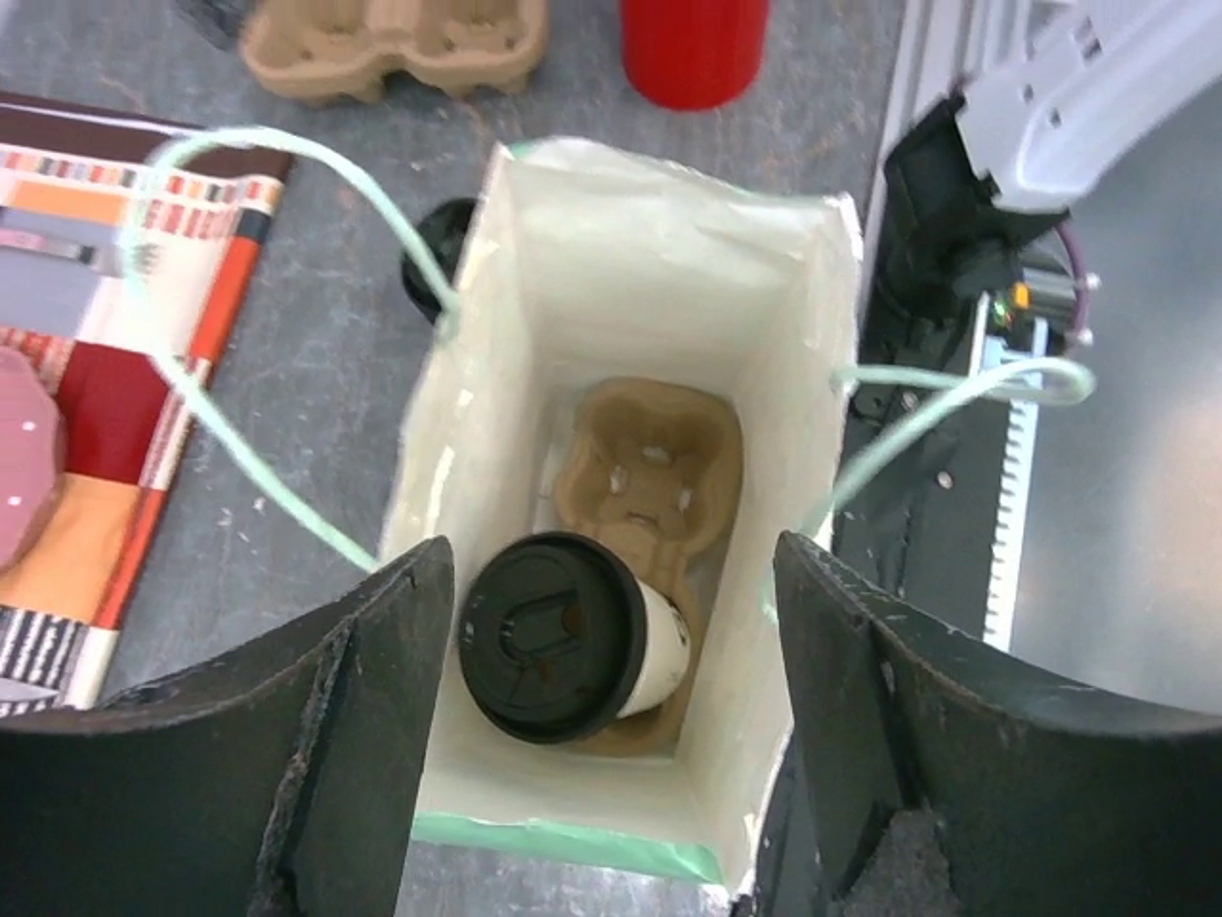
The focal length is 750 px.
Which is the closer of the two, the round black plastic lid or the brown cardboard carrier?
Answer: The round black plastic lid.
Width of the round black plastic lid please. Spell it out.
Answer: Eighty-three millimetres.
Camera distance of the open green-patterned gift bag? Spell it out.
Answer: Two hundred eighty-seven millimetres.
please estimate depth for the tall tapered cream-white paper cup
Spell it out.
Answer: Three hundred twenty-six millimetres.
